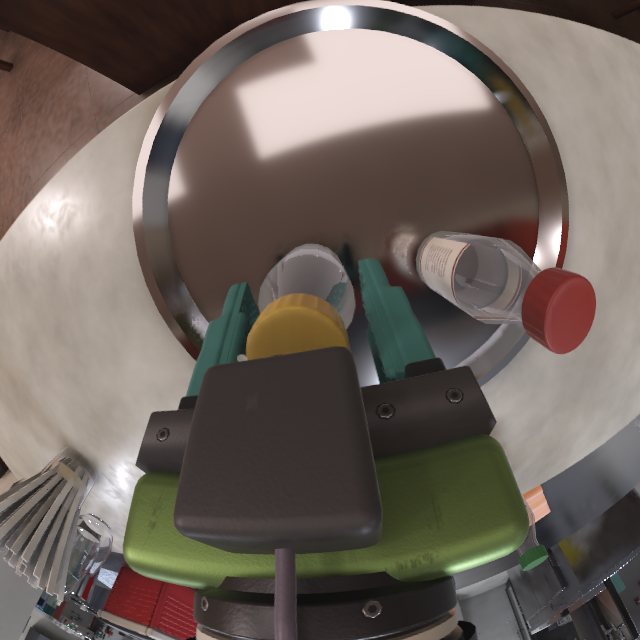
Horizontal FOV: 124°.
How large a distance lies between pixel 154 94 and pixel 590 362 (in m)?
0.546

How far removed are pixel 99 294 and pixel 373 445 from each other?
0.290 meters

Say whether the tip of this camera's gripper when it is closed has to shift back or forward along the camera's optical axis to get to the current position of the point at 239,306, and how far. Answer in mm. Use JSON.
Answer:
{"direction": "back", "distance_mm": 25}

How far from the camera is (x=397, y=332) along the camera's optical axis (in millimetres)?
100

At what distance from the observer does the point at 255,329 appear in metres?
0.086

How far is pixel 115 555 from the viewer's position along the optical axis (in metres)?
0.526

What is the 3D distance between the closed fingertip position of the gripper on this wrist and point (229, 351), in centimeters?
6.1

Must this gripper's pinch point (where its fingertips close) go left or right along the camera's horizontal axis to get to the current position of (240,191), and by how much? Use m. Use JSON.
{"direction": "left", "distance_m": 0.053}

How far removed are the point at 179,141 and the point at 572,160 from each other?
362 millimetres

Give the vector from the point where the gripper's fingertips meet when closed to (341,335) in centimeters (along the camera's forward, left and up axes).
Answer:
(-7.1, -1.3, -1.9)

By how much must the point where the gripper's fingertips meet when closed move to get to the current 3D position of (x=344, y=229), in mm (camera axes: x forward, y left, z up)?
(56, -25, 53)

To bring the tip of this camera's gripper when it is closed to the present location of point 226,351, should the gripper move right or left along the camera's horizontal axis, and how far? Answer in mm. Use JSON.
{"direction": "left", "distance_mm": 29}

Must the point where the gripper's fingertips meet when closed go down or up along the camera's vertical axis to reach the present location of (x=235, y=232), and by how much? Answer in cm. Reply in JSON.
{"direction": "up", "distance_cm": 5.3}

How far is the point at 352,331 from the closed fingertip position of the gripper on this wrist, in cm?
9.3

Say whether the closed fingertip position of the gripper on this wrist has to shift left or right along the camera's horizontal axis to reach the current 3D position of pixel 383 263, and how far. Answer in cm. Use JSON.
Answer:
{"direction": "right", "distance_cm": 5.6}

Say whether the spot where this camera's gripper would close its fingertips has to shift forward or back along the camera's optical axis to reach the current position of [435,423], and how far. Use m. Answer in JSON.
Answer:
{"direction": "back", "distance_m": 0.096}

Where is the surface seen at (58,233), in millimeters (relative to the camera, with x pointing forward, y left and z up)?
(211, 270, 89)

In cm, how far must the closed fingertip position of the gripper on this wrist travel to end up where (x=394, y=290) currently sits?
5.3

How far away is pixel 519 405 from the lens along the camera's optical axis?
10.72 inches

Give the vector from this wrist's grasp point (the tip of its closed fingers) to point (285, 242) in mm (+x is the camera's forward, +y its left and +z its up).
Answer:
(60, 19, 44)
